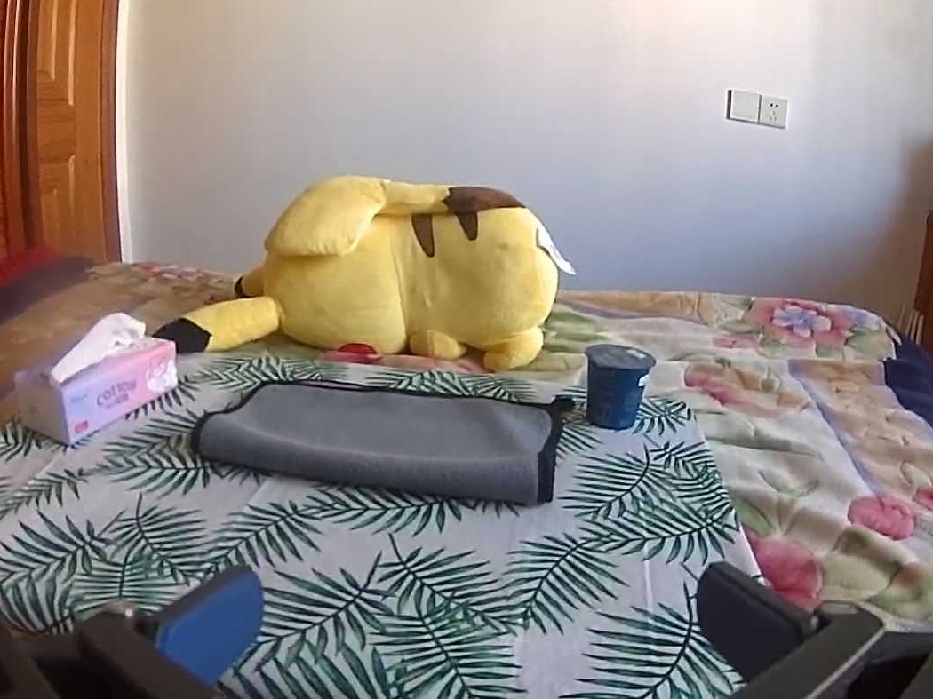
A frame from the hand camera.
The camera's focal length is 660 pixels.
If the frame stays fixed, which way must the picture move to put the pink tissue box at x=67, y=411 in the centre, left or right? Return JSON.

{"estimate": "right"}

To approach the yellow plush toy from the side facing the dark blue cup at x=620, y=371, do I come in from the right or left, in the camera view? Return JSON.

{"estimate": "right"}

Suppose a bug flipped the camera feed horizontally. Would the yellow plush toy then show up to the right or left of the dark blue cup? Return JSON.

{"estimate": "right"}

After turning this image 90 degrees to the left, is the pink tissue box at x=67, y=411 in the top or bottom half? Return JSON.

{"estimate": "bottom"}

